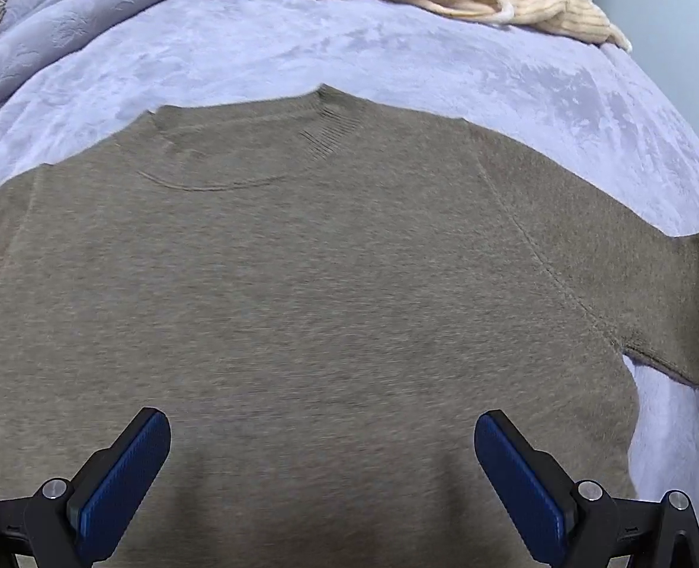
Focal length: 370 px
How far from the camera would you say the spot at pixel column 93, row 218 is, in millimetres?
185 mm.

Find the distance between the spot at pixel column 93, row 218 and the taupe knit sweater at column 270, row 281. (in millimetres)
125 mm.

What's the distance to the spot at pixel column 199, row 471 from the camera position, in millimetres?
131 mm.

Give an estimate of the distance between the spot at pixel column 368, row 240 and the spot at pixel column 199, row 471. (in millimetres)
142 mm.

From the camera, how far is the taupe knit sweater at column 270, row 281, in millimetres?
179 mm.

